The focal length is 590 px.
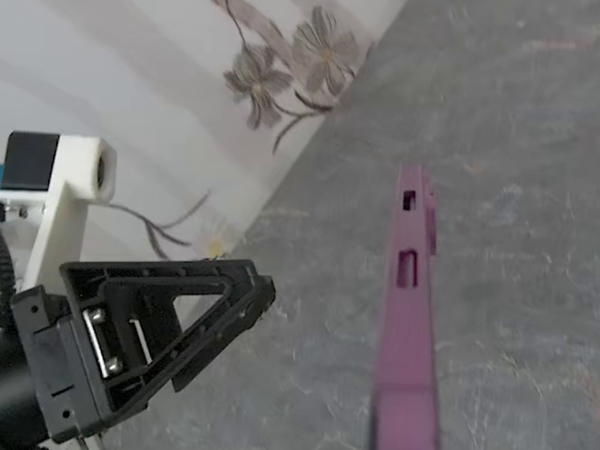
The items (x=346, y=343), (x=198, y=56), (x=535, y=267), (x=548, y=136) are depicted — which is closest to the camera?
(x=535, y=267)

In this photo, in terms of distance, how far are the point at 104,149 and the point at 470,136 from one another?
36.4 cm

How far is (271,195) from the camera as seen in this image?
831 millimetres

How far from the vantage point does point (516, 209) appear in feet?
1.620

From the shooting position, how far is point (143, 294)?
11.60 inches

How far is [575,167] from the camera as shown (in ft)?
1.552

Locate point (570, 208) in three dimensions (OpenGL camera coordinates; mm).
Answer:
(222, 13, -456)

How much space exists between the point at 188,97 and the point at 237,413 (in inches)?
13.90

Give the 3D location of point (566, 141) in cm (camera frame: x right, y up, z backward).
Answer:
(23.7, 7.0, -49.4)

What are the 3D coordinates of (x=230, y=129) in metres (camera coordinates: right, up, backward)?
(-0.081, 0.116, -0.781)

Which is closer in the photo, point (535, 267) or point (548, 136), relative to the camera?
point (535, 267)

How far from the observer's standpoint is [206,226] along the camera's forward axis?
0.798 metres

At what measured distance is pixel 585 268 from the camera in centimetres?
42.1

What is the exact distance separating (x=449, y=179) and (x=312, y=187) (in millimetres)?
201

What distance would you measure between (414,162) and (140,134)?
324mm

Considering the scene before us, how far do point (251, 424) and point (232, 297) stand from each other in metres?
0.326

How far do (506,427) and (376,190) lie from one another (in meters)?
0.293

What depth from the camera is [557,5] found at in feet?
1.948

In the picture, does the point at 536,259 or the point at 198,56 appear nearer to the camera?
the point at 536,259

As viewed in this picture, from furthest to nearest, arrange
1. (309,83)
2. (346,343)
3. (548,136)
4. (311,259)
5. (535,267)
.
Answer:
(309,83), (311,259), (346,343), (548,136), (535,267)

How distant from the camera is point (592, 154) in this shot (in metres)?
0.466

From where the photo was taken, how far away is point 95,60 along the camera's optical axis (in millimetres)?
688

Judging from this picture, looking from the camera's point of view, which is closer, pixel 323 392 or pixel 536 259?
pixel 536 259
